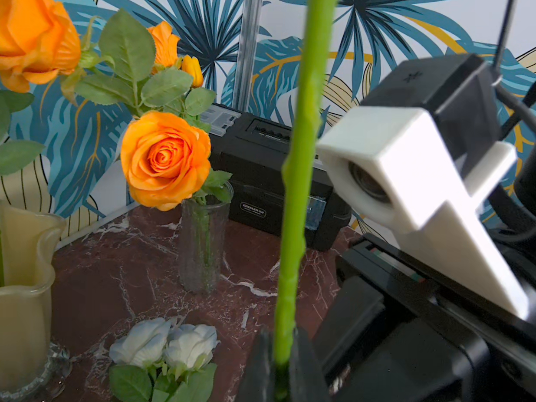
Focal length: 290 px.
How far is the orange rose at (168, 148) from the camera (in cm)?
21.4
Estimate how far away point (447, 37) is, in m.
0.566
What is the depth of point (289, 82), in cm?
78.3
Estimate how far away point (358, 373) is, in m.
0.101
